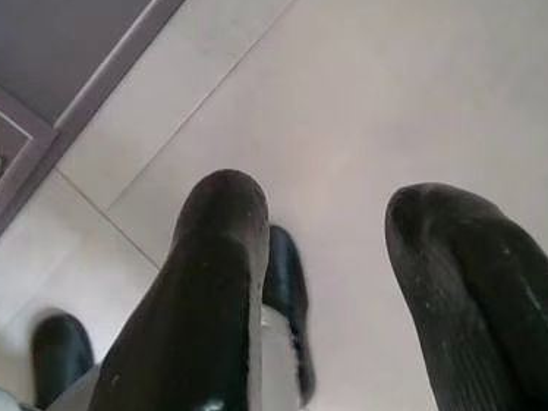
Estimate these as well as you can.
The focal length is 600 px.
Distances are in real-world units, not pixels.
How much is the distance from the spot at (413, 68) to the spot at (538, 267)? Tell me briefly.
roughly 60.3cm

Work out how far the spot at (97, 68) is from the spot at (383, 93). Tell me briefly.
Looks like 32.5cm.

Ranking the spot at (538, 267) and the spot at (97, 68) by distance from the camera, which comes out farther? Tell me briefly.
The spot at (97, 68), by depth.

